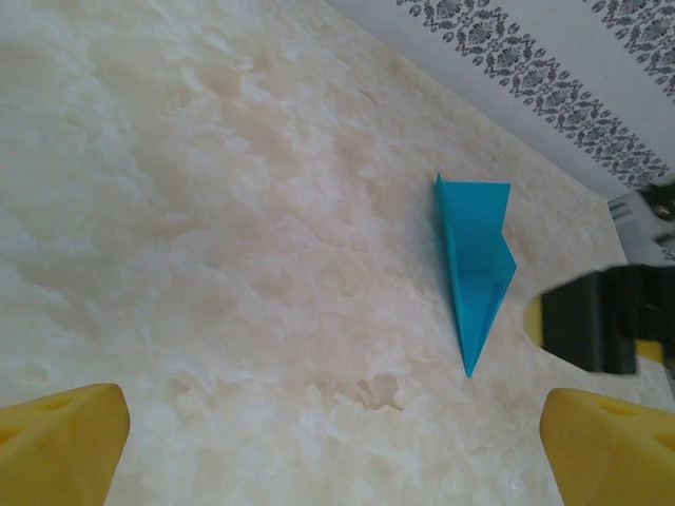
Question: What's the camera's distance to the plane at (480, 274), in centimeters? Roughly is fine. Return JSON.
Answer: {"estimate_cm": 41}

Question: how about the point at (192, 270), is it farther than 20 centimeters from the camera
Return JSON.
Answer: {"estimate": true}

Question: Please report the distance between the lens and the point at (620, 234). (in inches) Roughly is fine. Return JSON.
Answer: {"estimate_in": 33}

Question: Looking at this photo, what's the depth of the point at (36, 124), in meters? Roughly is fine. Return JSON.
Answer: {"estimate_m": 0.24}

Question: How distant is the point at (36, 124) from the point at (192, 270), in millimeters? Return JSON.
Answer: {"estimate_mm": 123}

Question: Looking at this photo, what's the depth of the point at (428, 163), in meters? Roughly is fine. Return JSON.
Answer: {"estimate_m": 0.47}

